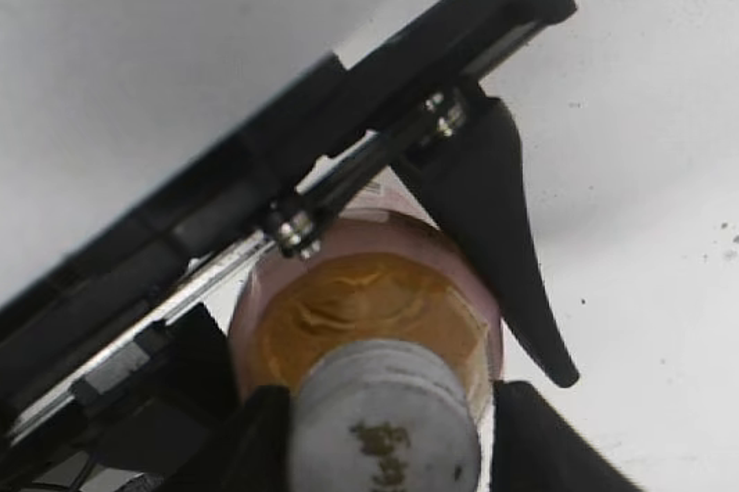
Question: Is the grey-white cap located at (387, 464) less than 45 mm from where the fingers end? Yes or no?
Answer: yes

